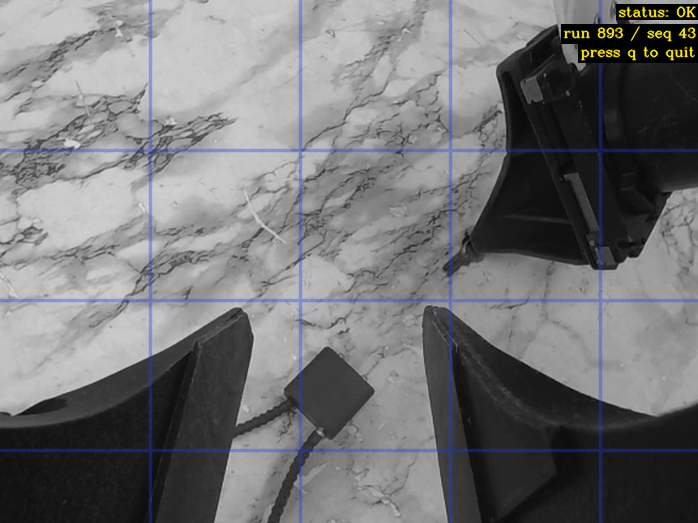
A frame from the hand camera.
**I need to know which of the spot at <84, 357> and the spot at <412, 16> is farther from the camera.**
the spot at <412, 16>

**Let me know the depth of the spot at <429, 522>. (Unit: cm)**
around 23.3 cm

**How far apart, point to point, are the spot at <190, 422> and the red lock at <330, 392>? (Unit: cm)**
around 13.9 cm

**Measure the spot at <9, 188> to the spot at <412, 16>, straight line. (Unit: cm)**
around 29.1 cm

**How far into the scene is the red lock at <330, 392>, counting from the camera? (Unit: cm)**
around 22.8 cm

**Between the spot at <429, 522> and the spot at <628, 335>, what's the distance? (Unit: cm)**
around 16.7 cm

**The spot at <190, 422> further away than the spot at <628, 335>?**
no

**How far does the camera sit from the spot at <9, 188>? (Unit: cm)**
around 25.7 cm

